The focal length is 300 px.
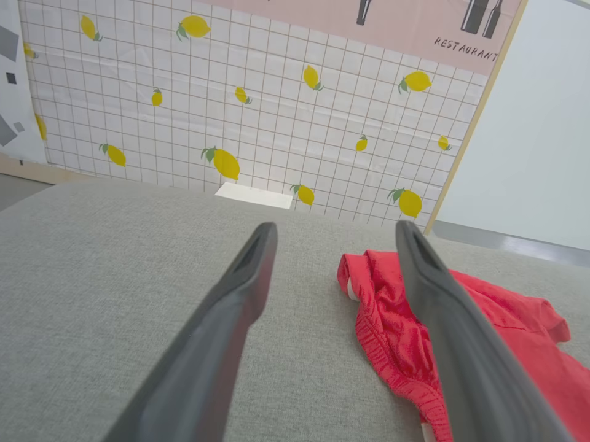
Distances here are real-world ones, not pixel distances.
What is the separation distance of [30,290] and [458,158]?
93.7 centimetres

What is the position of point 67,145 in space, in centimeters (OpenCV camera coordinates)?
(-70.3, -23.7, 96.5)

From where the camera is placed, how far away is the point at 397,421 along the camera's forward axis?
201 millimetres

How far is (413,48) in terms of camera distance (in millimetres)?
713

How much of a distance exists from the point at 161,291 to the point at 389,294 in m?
0.196

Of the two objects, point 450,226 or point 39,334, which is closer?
point 39,334

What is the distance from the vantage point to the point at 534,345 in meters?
0.229

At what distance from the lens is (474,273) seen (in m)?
0.367

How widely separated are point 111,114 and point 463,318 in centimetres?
106.1

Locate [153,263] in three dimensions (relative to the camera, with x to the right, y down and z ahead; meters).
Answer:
(-0.135, 0.040, 0.300)

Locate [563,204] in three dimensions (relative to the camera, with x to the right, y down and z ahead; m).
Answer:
(1.009, -0.062, 1.013)

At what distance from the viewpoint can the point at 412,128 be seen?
2.658 feet

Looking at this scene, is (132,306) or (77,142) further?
(77,142)

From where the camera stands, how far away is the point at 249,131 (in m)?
0.872

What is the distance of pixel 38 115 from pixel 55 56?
0.650ft

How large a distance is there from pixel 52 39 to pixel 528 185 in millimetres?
1545

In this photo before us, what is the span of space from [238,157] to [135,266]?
66.8 cm

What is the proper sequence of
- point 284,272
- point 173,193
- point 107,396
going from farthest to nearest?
point 173,193
point 284,272
point 107,396

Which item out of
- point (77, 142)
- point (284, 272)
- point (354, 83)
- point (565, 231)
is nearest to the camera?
point (284, 272)

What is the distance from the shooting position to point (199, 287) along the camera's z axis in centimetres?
28.0

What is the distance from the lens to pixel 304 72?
2.536 ft

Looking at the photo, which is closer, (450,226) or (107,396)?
(107,396)

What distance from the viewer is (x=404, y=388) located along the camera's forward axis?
20.6 cm
